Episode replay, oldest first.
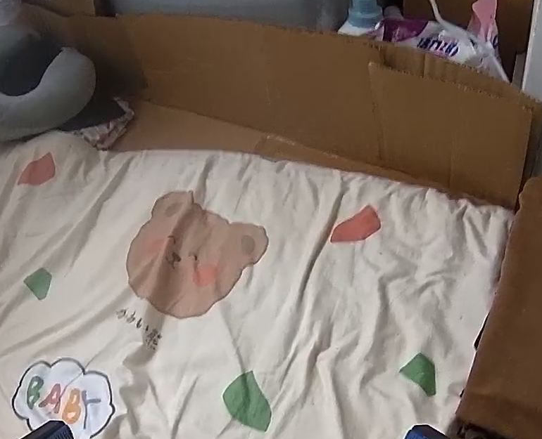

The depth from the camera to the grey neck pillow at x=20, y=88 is 0.896 m.
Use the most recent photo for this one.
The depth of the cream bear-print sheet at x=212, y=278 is 0.706 m.
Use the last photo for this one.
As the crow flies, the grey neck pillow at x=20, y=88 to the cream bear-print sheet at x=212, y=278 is 0.550 m.
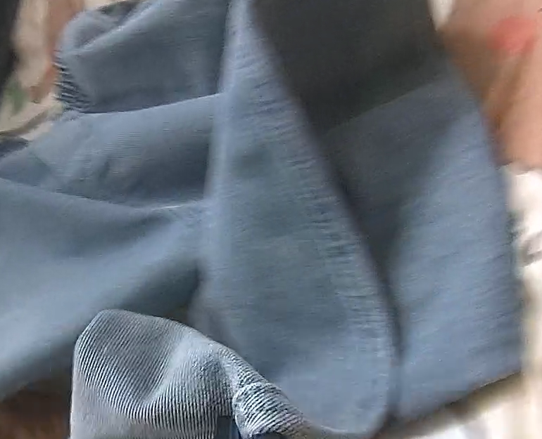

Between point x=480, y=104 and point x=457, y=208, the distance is 0.068 m.
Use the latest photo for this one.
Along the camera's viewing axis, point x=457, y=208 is 0.236 m out.
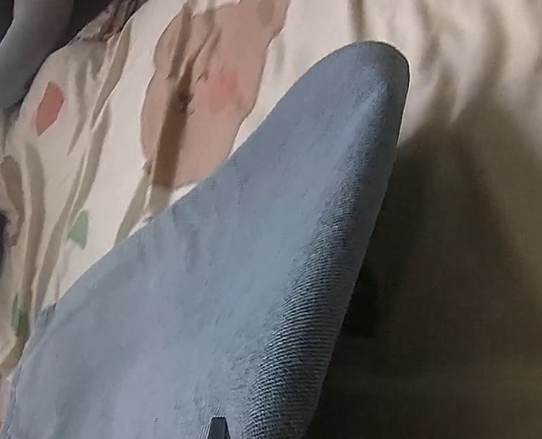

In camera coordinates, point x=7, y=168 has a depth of 0.751 m.
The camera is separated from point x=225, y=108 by 0.396 m.
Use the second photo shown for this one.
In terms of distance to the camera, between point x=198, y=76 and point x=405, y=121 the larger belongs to point x=198, y=76.
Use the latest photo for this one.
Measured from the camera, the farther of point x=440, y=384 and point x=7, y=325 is point x=7, y=325.
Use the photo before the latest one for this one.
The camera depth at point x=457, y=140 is 0.247 m.
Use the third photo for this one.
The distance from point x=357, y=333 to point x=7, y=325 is 0.592 m.
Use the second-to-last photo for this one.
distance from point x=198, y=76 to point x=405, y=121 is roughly 0.123 m
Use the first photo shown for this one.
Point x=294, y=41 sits 0.743 m from the camera.
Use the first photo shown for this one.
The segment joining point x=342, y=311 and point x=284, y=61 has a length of 0.388 m.
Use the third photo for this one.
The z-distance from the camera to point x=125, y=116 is 0.546 m.
